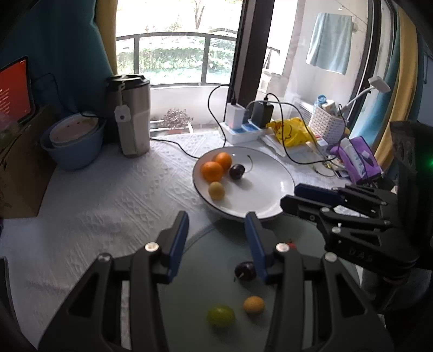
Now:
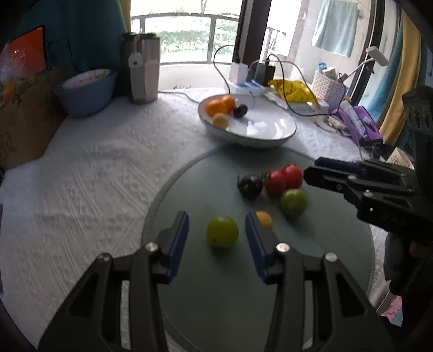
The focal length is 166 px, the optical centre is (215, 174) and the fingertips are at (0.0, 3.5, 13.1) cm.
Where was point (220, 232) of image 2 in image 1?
[219, 319]
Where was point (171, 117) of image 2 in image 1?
[165, 180]
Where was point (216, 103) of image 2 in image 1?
[212, 165]
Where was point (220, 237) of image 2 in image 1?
[219, 323]
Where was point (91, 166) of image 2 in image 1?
[90, 241]
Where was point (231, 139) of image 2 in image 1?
[228, 218]
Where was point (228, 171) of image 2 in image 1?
[225, 253]
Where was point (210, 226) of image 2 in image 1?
[210, 314]
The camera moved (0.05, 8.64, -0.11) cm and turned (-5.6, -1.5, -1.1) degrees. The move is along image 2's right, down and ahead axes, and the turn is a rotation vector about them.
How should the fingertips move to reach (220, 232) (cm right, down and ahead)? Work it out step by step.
Match in image 1: (219, 319)
Lens distortion: too large to triangulate
Depth ≈ 13.3 cm
Right of the camera ≈ 0.4 cm
Down from the camera ≈ 4.8 cm
From the fingertips = (right, down, depth) - fingertips = (0.4, 4.8, 13.3) - (0.0, 3.5, 13.1) = (0.4, 1.3, 0.2) cm
Between the fingers? maybe
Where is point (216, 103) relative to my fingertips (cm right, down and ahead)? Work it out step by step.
Match in image 1: (212, 165)
Lens distortion: too large to triangulate
Depth ≈ 27.5 cm
Right of the camera ≈ 0.3 cm
Down from the camera ≈ -12.7 cm
From the fingertips = (right, down, depth) - fingertips = (0.3, -12.7, 27.5) - (0.0, 3.5, 13.1) = (0.3, -16.2, 14.4) cm
Between the fingers? no
